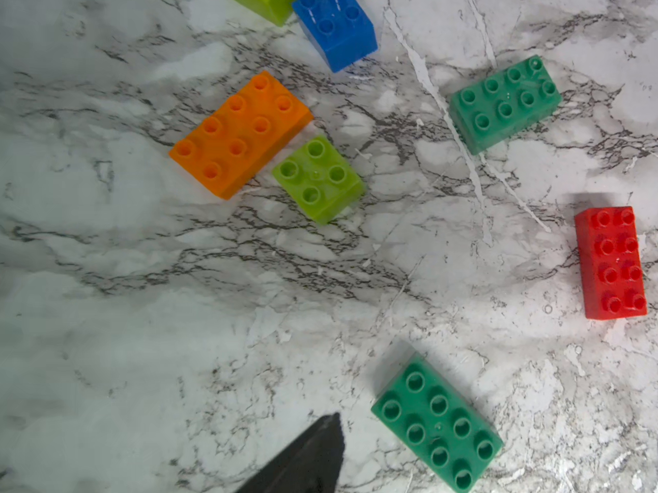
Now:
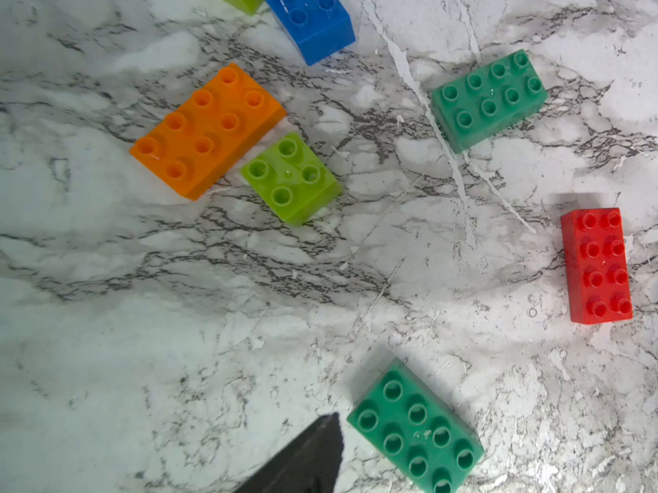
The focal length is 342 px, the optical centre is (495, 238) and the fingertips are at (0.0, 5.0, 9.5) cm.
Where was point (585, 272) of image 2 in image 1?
[600, 269]
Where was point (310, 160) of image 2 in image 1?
[337, 161]
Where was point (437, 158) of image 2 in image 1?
[455, 159]
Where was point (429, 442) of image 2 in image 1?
[450, 433]
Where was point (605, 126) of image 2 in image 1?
[617, 128]
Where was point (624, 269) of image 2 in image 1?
[638, 266]
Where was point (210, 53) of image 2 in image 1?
[243, 62]
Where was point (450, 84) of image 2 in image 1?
[468, 88]
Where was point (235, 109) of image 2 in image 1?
[267, 113]
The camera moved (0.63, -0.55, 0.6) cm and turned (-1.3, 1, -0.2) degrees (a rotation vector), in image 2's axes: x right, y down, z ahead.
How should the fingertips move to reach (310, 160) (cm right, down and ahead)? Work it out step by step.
Match in image 1: (337, 161)
Lens distortion: small
Without the rotation = (337, 161) rotated by (1.3, -1, 0.2) degrees = (329, 152)
Shift in x = 329 − 310 = 19 px
Pixels from centre = 329 − 495 = -166 px
Depth = (focal length × move right − pixels from centre × move ahead) / shift = (342 × 0.63 − (-166) × 0.6) / 19 = (215.46 − (-99.6)) / 19 = 315.06 / 19 = 16.6 cm
Right of the camera ≈ -9.0 cm
Down from the camera ≈ -3.5 cm
From the fingertips = (right, down, depth) − fingertips = (-9.0, -3.5, 16.6) − (0.0, 5.0, 9.5) = (-9.0, -8.5, 7.1) cm
Would closing now pinch that exact spot? no
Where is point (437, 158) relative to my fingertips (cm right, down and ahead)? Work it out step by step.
Match in image 1: (455, 159)
Lens distortion: small
Without the rotation = (455, 159) rotated by (1.3, -1, 0.2) degrees = (449, 150)
Shift in x = 449 − 437 = 12 px
Pixels from centre = 449 − 495 = -46 px
Depth = (focal length × move right − pixels from centre × move ahead) / shift = (342 × 0.63 − (-46) × 0.6) / 12 = (215.46 − (-27.6)) / 12 = 243.06 / 12 = 20.3 cm
Right of the camera ≈ -3.4 cm
Down from the camera ≈ -4.4 cm
From the fingertips = (right, down, depth) − fingertips = (-3.4, -4.4, 20.3) − (0.0, 5.0, 9.5) = (-3.4, -9.4, 10.8) cm
Would closing now pinch that exact spot? no
